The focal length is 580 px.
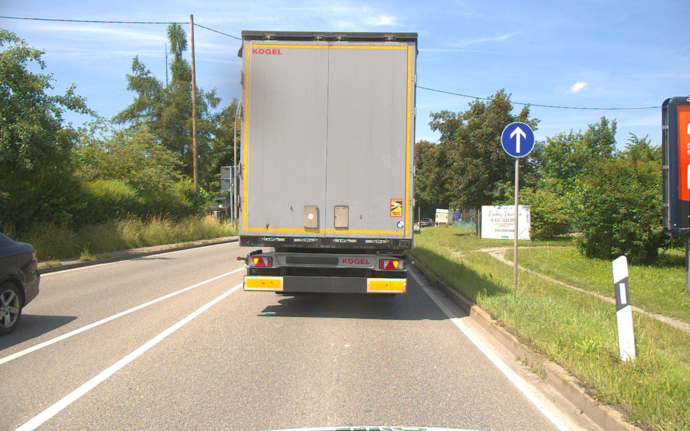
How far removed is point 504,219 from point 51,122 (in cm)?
2220

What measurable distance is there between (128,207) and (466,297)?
17.6m

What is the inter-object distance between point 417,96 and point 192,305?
4.76 metres

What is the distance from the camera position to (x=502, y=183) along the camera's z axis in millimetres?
32810

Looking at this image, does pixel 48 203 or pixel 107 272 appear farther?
pixel 48 203

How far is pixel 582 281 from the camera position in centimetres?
1497

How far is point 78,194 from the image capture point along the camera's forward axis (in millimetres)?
19462

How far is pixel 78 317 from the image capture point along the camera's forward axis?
836cm

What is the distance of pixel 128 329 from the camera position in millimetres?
7446

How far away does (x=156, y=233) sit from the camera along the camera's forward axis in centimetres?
2395

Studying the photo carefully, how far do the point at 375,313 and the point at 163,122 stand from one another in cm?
3162

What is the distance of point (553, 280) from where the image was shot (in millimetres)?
14913

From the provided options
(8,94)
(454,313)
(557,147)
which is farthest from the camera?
(557,147)

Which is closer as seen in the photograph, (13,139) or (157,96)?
(13,139)

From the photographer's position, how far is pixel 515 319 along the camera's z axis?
24.1 feet

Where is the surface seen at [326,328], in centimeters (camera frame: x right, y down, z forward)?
(-32, 149, 780)

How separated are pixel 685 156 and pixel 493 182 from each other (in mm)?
23394

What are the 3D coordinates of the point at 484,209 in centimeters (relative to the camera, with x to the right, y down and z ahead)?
(756, -15, 3270)

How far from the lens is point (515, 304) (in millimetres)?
8088

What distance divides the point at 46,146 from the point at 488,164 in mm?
25489

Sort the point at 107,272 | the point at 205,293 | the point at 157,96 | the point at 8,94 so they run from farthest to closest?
the point at 157,96 > the point at 8,94 > the point at 107,272 > the point at 205,293

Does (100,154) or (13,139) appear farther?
(100,154)

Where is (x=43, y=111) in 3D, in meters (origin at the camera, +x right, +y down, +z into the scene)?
(-8.67, -2.71, 16.36)
